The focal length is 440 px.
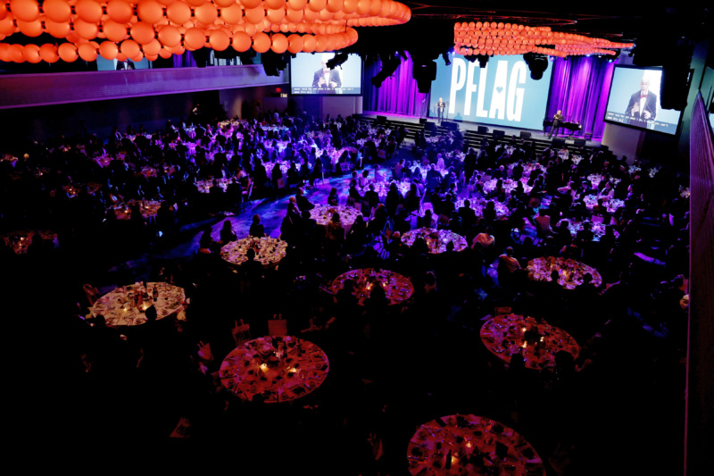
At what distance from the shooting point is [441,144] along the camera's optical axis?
17.1m

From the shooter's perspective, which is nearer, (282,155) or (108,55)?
(108,55)

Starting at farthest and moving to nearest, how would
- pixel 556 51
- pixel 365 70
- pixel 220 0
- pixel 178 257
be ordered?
pixel 365 70 → pixel 556 51 → pixel 178 257 → pixel 220 0

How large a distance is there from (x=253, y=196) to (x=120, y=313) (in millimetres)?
7729

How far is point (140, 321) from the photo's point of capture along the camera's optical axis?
5.86m

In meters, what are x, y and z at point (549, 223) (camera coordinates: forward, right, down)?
(9.84, 4.31, -0.32)

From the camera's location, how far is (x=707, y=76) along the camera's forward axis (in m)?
12.0

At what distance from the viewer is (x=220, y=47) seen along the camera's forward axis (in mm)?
2703

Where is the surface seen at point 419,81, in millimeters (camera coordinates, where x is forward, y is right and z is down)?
(9773, 1379, -3473)

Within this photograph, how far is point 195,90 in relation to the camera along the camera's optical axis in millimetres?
18172

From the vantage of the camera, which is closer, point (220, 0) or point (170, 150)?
point (220, 0)

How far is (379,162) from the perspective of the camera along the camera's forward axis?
17688 millimetres

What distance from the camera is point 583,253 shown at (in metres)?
8.40

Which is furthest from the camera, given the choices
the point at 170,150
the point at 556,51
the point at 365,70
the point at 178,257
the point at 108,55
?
the point at 365,70

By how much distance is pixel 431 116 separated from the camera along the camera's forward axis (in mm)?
24953

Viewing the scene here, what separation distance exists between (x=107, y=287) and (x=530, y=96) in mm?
19827

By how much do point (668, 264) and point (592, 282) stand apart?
189 cm

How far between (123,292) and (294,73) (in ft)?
57.5

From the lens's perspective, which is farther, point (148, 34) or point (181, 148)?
point (181, 148)

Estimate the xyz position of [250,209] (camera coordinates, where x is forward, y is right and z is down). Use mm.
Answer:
(12594, -3056, -818)

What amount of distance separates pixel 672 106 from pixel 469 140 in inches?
556

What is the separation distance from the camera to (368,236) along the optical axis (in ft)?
32.6

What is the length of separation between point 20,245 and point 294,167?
288 inches
